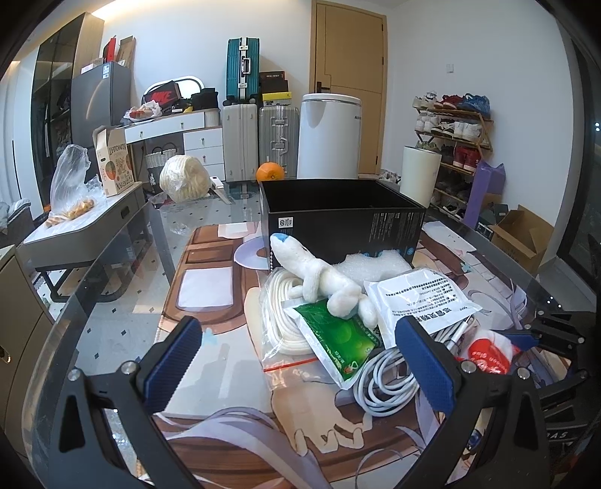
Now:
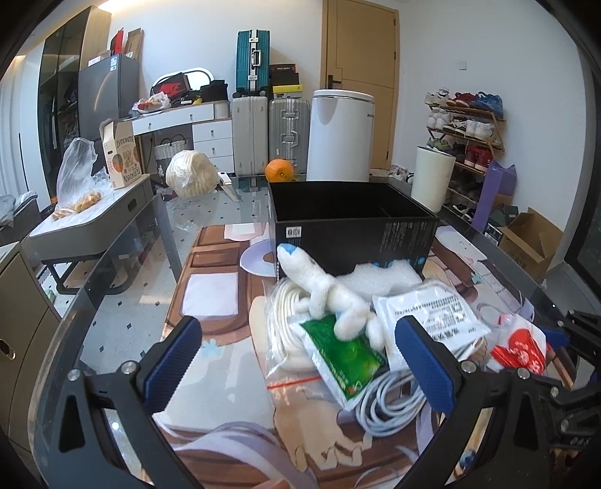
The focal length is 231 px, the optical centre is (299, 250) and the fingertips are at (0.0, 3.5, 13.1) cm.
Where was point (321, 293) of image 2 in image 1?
[313, 277]
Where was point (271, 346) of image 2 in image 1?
[267, 331]
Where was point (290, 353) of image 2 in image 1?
[285, 336]
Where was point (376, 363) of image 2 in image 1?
[370, 343]
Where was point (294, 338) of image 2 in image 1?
[289, 322]
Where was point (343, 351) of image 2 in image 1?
[337, 333]
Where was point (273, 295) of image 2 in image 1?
[267, 283]
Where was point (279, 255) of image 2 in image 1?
[272, 244]
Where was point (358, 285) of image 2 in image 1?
[349, 272]
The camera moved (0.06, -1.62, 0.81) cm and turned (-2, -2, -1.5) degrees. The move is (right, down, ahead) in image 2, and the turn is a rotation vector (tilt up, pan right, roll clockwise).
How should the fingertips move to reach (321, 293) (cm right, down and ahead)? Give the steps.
Same point in image 1: (313, 277)
Lens distortion: small
Without the rotation = (313, 277) rotated by (2, 2, 1.5) degrees = (320, 269)
Parallax in y = 269 - 293 = -24 px
Pixels from centre = 269 - 250 = 19 px
Depth = (focal length * move down - pixels from centre * move ahead) / parallax = (231 * (-1.62) - 19 * 0.81) / (-24) = (-374.22 - 15.39) / (-24) = -389.61 / (-24) = 16.2 cm
Right of the camera = (x - centre x) * depth / focal length = (321 - 299) * 16.2 / 231 = 1.5 cm
Down from the camera = (y - centre y) * depth / focal length = (293 - 250) * 16.2 / 231 = 3.0 cm
Offset = (right, down, depth) - fingertips = (1.5, 3.0, 16.2) - (0.0, 3.5, 13.1) = (1.5, -0.5, 3.1) cm
Between the fingers? no
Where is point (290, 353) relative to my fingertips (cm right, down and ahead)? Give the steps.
Same point in image 1: (285, 336)
Lens distortion: too large to triangulate
Estimated depth ≈ 15.1 cm
Right of the camera ≈ -0.6 cm
Down from the camera ≈ 7.3 cm
Offset = (right, down, depth) - fingertips = (-0.6, 7.3, 15.1) - (0.0, 3.5, 13.1) = (-0.6, 3.8, 2.0) cm
Between the fingers? no
